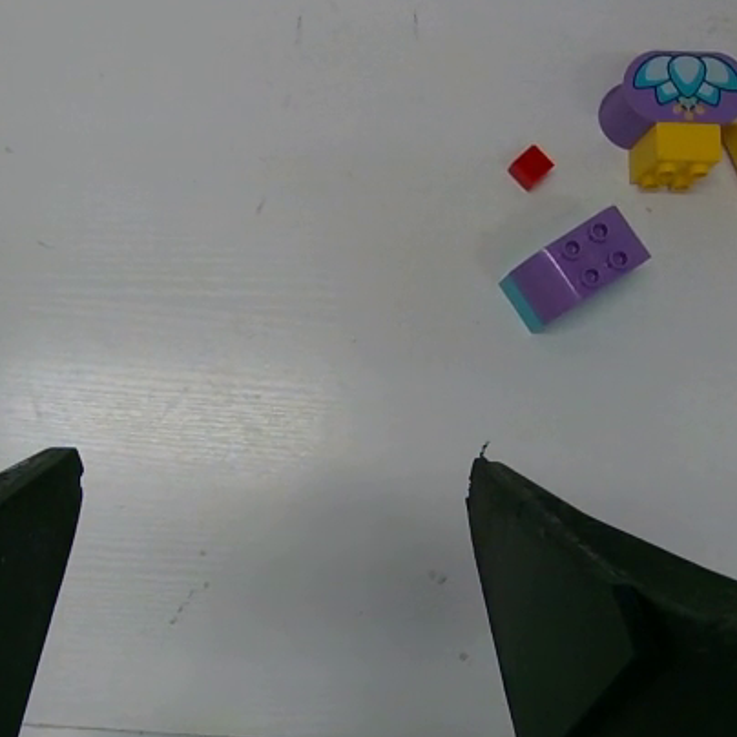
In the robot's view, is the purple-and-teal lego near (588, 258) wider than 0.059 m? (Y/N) N
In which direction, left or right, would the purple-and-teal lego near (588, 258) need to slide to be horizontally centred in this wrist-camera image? left
